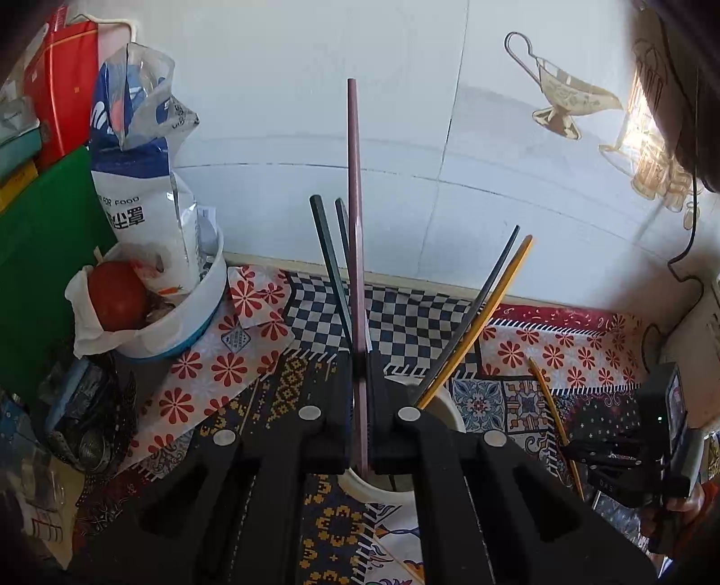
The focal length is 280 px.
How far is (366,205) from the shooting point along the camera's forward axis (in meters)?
0.271

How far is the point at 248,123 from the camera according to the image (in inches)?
8.57

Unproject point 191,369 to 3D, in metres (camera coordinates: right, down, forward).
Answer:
(-0.189, 0.090, 0.260)

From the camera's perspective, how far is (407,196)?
0.256 meters

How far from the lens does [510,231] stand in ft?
0.848

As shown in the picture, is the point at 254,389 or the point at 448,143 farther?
the point at 254,389

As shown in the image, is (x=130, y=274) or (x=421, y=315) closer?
(x=130, y=274)

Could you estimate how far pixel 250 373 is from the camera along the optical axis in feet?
0.909

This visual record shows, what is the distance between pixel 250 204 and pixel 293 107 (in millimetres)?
125

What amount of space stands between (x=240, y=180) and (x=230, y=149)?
0.127ft

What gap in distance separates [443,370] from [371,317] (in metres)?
0.174

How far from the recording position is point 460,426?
166 mm

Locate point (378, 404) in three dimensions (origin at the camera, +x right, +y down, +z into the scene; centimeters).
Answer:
(0.6, 3.9, 8.8)

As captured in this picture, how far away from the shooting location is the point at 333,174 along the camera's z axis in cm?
25.0

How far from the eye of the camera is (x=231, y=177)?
0.864 ft

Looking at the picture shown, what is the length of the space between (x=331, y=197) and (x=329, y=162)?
3.8 centimetres

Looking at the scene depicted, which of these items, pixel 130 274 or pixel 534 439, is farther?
pixel 534 439
